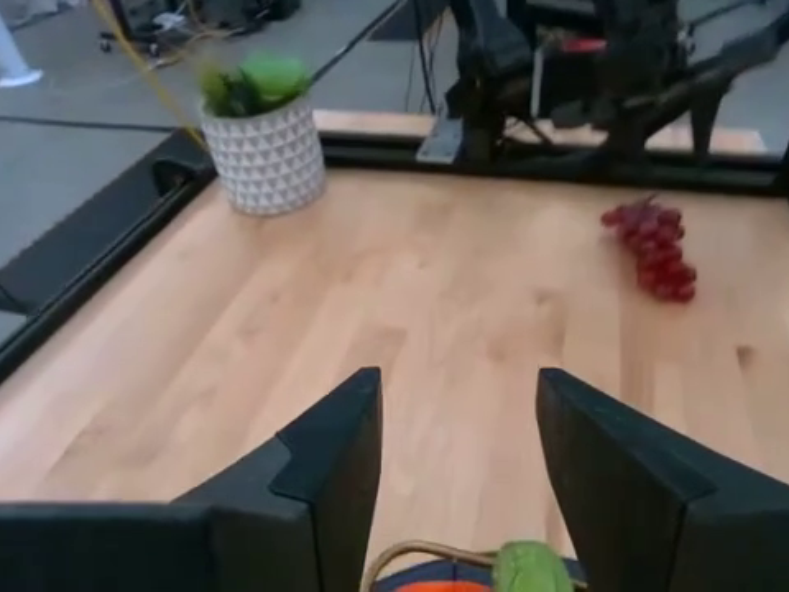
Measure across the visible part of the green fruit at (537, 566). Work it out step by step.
True size ≈ 2.4 cm
Opposite edges: (495, 566), (564, 566)
Size in pixels = 564 - 495 = 69 px
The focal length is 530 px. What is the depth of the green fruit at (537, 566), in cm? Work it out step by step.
Depth = focal length × true size / size in pixels = 530 × 2.4 / 69 = 18.4 cm
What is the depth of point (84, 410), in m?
0.456
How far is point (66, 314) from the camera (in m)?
0.542
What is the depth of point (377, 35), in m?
3.955
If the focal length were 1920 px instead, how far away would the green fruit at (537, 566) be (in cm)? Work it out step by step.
Depth = focal length × true size / size in pixels = 1920 × 2.4 / 69 = 66.8 cm
